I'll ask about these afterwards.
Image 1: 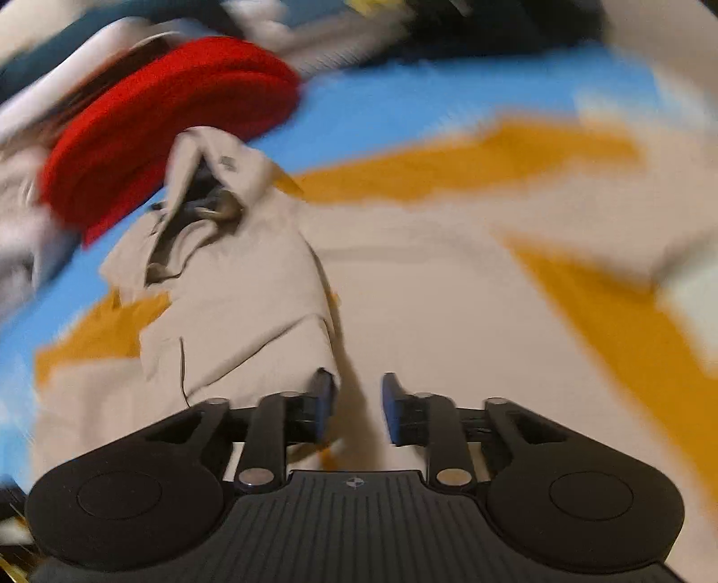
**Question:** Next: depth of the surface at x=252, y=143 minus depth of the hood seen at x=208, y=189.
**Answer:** 18.8 centimetres

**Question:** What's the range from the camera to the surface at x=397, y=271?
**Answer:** 25.4 centimetres

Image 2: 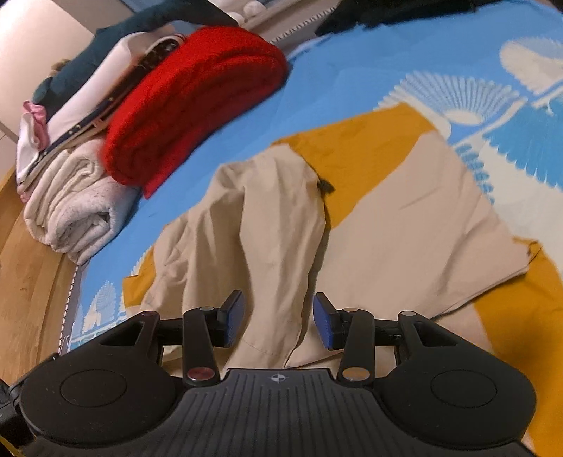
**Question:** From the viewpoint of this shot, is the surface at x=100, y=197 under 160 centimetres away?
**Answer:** yes

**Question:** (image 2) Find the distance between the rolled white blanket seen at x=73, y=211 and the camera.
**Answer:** 70.5 centimetres

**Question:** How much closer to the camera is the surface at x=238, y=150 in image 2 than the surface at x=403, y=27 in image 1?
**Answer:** 16.9 centimetres

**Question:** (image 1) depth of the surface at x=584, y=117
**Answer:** 34.6 centimetres

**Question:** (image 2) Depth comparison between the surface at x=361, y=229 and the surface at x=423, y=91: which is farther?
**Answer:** the surface at x=423, y=91

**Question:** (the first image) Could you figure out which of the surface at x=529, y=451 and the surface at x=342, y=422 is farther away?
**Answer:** the surface at x=342, y=422

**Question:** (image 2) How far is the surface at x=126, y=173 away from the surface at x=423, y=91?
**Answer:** 77.5 centimetres

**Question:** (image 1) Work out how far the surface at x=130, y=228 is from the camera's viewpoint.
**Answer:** 37.7 centimetres

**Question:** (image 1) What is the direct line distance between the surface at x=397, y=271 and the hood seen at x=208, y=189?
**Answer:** 29.1 centimetres

